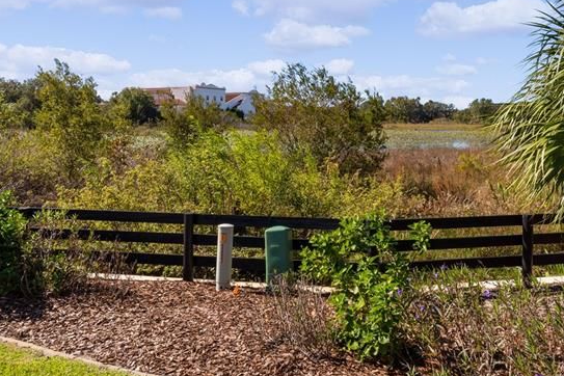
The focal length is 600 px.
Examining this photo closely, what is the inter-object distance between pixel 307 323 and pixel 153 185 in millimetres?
5949

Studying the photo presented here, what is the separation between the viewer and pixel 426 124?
60529mm

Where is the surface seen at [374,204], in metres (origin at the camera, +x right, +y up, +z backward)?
(1.55, -0.26, -10.00)

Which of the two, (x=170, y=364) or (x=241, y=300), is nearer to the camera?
(x=170, y=364)

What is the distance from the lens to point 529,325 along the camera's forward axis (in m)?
3.96

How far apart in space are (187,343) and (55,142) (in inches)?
399

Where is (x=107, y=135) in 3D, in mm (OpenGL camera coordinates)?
(-4249, 1322, -15122)

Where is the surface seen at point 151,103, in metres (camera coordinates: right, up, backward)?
(-8.20, 5.42, -38.50)

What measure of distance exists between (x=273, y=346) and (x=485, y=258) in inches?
160

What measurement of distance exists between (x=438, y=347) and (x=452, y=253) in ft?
18.9

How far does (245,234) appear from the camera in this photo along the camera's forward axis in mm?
9809

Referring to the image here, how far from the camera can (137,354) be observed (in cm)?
534

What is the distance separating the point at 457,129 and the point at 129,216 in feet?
146

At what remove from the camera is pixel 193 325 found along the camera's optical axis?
5.94m

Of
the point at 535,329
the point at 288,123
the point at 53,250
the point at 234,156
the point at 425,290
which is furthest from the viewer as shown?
the point at 288,123

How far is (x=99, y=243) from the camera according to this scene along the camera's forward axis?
7.96 meters

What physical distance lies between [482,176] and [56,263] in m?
11.5

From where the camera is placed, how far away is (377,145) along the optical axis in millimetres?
16843

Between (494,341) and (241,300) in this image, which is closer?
(494,341)

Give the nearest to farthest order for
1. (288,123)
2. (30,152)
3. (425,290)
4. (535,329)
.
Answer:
1. (535,329)
2. (425,290)
3. (30,152)
4. (288,123)

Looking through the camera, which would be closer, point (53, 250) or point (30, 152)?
point (53, 250)

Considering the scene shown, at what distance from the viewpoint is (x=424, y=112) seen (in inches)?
2312

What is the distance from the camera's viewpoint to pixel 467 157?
1622 centimetres
